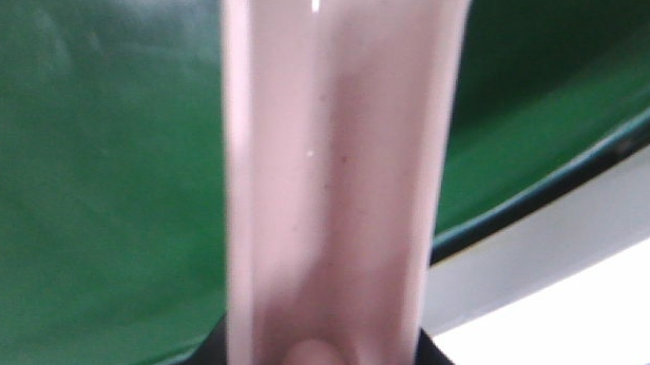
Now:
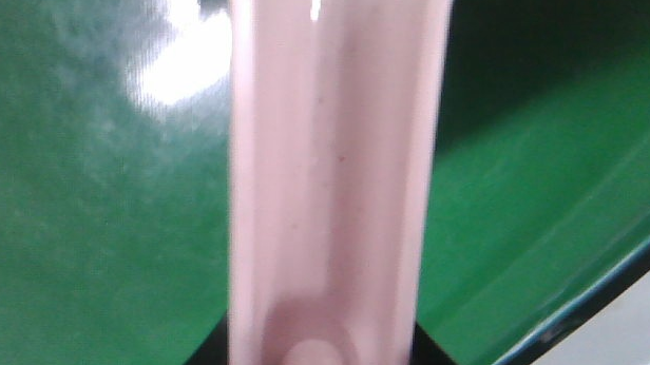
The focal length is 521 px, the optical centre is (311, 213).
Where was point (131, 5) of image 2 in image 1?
out of view
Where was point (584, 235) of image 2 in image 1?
out of view
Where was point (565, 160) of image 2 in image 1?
out of view
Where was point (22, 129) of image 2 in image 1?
out of view
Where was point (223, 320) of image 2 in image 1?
on the gripper
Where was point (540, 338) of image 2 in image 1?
[613, 146]
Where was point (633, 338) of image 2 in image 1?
out of view
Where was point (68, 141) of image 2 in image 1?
out of view
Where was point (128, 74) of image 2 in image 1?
out of view
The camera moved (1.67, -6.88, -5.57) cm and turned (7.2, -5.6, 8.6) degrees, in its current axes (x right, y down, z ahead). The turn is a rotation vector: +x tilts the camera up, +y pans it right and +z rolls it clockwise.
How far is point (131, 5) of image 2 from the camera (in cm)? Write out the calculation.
In image 1: out of view, so can't triangulate
Depth by eye ≈ 15.4 cm
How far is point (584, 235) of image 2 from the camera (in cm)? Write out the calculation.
In image 1: out of view, so can't triangulate
Depth by eye ≈ 19.4 cm
